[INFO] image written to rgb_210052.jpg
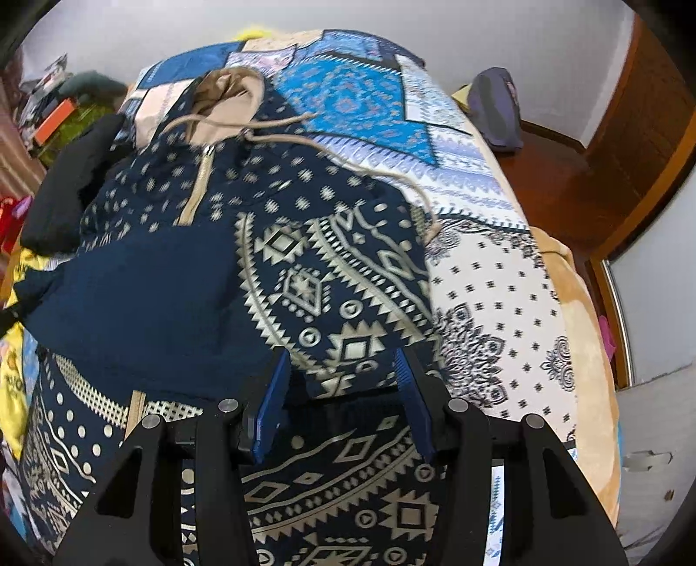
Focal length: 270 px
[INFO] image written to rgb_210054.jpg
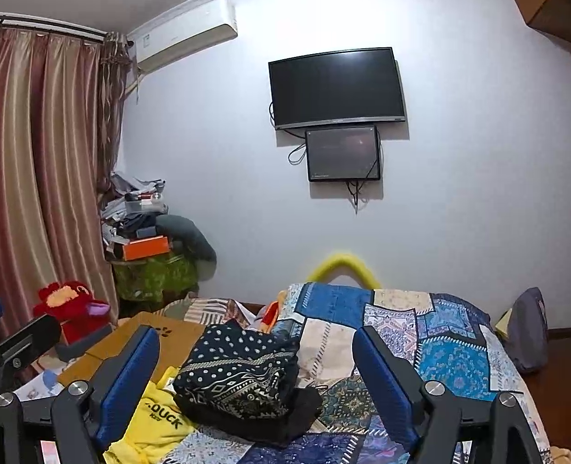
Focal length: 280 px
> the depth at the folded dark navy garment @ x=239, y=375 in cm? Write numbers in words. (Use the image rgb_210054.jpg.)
forty-three centimetres
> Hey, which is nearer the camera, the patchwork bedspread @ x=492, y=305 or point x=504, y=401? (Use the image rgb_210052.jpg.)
point x=504, y=401
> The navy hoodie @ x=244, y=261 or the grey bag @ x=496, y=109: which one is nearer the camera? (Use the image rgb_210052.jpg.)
the navy hoodie
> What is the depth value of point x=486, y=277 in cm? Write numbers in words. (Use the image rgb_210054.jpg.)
one hundred thirty-three centimetres
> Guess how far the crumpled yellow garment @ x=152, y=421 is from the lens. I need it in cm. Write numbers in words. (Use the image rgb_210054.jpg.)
forty-two centimetres
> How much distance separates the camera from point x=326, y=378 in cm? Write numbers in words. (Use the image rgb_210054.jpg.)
sixty-four centimetres
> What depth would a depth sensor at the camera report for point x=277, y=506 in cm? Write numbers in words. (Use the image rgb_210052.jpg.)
ten centimetres
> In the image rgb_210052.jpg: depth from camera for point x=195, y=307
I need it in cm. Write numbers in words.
seventeen centimetres
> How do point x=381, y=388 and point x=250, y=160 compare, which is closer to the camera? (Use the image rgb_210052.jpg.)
point x=381, y=388
